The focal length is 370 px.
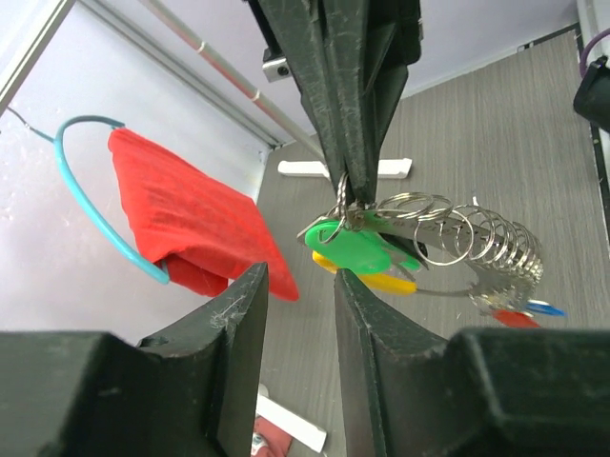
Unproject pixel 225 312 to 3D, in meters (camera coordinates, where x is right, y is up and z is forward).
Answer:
(-0.020, -0.021, 0.093)

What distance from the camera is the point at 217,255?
0.45 m

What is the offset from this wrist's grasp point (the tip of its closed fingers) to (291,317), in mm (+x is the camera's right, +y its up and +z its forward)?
(-26, -153, 576)

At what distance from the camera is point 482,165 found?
585 millimetres

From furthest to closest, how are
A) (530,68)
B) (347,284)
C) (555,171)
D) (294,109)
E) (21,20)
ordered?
1. (294,109)
2. (21,20)
3. (530,68)
4. (555,171)
5. (347,284)

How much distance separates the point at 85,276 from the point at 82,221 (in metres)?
0.10

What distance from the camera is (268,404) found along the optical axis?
0.65m

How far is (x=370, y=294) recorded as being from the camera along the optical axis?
0.357 ft

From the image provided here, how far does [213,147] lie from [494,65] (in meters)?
0.63

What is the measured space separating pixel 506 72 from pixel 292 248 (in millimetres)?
512

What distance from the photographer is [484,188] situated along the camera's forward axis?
56.7 cm

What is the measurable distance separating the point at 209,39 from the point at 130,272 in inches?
20.16

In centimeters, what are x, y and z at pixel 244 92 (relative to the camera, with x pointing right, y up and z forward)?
(-10.2, 22.9, 61.8)

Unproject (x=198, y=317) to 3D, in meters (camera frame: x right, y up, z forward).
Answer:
(-0.026, -0.021, 0.090)

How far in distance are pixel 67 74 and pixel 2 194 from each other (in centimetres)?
25.5

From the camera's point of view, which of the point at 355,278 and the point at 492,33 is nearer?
the point at 355,278

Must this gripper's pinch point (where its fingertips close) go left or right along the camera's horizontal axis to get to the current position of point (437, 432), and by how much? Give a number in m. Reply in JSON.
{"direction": "right", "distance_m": 0.019}

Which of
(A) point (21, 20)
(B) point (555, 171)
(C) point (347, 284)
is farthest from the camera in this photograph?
(A) point (21, 20)

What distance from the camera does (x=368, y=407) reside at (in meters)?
0.07

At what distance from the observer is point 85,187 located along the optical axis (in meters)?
0.69

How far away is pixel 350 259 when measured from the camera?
0.16m

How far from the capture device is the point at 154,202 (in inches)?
18.29

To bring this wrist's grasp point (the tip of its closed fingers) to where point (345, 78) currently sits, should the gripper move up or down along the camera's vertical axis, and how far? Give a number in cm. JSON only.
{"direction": "up", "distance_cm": 6.9}

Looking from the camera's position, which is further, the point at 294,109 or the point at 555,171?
the point at 294,109

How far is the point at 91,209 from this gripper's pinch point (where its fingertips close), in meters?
0.33

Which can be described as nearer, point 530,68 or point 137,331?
point 530,68

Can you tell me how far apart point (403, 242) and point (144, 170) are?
45.6 cm
